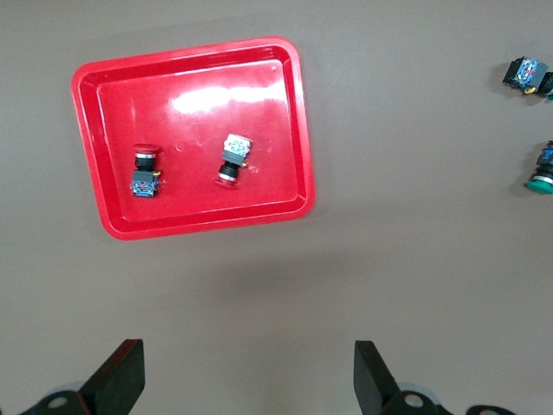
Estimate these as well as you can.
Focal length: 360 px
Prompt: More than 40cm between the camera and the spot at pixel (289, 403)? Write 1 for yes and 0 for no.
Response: 1

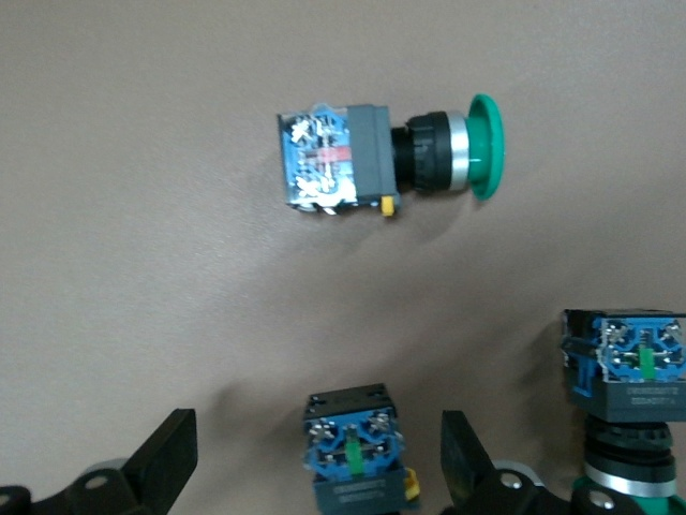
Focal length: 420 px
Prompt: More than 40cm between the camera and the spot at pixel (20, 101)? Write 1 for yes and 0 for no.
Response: 0

